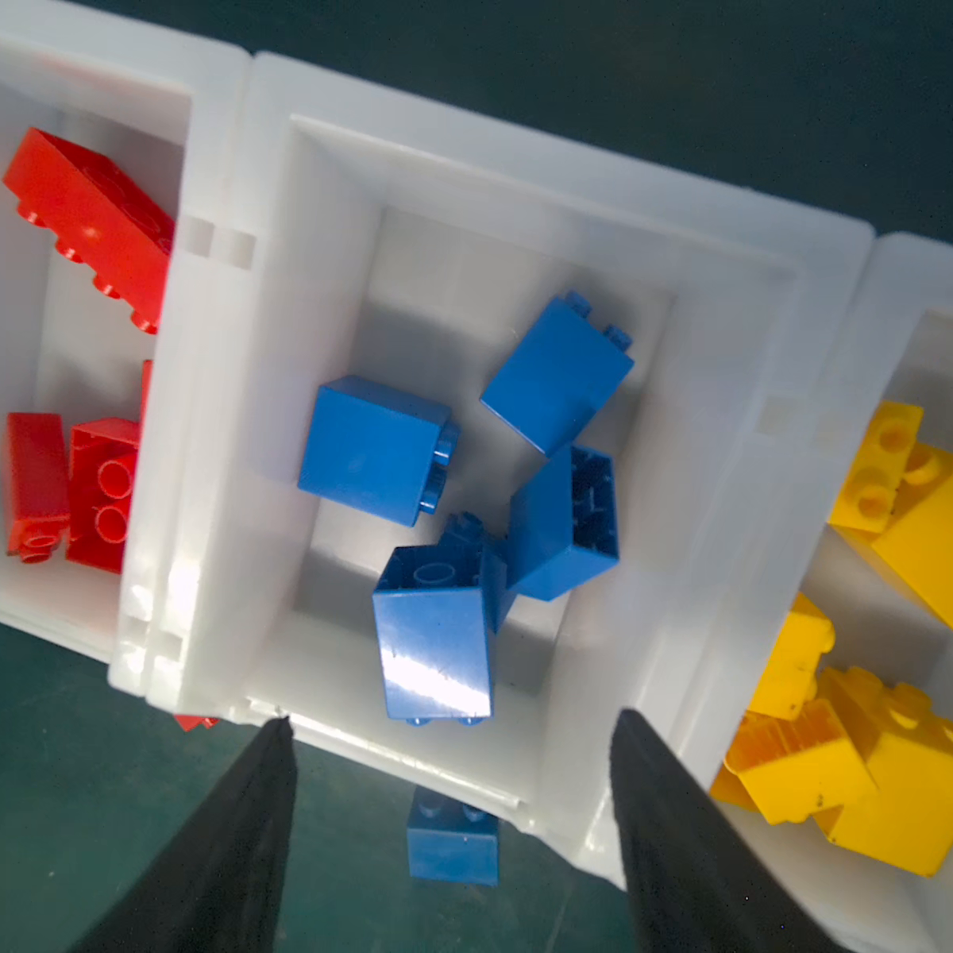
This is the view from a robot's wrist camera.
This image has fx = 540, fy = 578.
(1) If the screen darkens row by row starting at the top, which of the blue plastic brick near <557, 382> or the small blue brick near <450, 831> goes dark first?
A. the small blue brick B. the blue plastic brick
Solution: B
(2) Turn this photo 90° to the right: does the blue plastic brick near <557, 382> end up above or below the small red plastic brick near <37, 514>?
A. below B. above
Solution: A
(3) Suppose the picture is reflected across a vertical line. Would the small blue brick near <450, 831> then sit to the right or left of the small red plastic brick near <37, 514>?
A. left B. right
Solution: A
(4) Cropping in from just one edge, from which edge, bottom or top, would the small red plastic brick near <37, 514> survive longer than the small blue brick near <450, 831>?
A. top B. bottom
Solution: B
